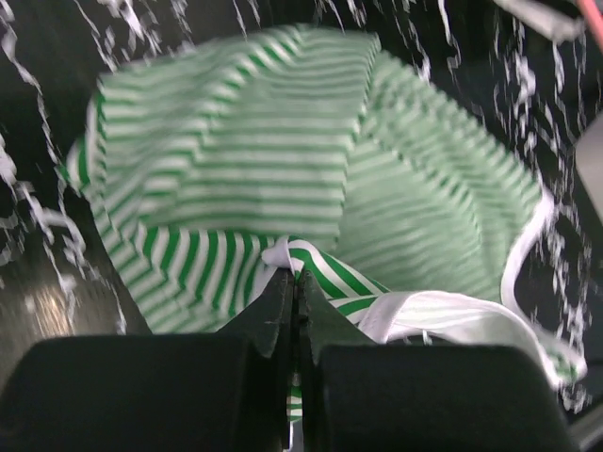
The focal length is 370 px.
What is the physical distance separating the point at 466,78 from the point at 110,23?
28.2 cm

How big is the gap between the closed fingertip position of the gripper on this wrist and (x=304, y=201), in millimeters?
68

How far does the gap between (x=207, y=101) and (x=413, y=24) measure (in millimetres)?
199

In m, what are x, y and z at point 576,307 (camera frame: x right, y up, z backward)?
(0.286, -0.082, -0.380)

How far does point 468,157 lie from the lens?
260 mm

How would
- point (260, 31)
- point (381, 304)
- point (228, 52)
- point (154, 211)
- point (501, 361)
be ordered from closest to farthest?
point (501, 361), point (381, 304), point (154, 211), point (228, 52), point (260, 31)

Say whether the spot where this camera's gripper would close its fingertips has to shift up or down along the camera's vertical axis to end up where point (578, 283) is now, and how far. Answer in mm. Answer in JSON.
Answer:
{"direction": "down", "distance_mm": 38}

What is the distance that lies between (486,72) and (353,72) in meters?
0.172

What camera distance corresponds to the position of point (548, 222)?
1.196 feet

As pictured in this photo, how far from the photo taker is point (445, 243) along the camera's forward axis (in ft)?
0.887

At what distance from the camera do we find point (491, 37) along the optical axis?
337 millimetres

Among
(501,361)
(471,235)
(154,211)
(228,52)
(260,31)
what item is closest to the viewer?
(501,361)

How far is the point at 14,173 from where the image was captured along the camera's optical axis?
7.80 inches

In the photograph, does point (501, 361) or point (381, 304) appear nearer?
point (501, 361)

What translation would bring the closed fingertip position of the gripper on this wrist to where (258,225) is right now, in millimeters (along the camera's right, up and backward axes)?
(-23, 21, -56)

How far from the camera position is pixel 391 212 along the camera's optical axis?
251 mm

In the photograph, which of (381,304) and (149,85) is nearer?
(381,304)

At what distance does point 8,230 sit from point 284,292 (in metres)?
0.176

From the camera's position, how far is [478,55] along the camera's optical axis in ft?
1.083

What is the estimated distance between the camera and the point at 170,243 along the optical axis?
20.7cm

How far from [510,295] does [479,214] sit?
84 millimetres

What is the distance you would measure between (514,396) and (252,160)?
18.8 centimetres

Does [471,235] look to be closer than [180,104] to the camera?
No

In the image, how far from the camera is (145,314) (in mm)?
217

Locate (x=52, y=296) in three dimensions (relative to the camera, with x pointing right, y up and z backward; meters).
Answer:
(-0.141, -0.037, -0.204)

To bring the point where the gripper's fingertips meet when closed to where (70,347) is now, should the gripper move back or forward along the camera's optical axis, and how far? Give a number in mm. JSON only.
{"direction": "back", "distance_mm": 115}

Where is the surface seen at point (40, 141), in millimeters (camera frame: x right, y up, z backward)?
(-146, 49, -202)
